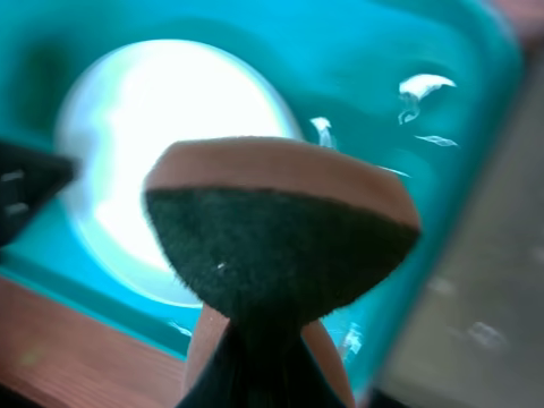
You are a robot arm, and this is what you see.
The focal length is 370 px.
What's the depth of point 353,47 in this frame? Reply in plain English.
Point 353,47 lies at roughly 22.1cm from the camera.
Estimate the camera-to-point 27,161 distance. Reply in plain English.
Relative to the camera, point 27,161 sits at a depth of 22.8cm.
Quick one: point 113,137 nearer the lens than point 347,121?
no
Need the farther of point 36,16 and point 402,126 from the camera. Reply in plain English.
Of point 36,16 and point 402,126, the one with the larger depth is point 36,16.
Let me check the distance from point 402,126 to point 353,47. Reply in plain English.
Point 353,47 lies at a distance from point 402,126 of about 5.6cm.
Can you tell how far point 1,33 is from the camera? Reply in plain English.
The camera sees point 1,33 at a depth of 27.4cm.
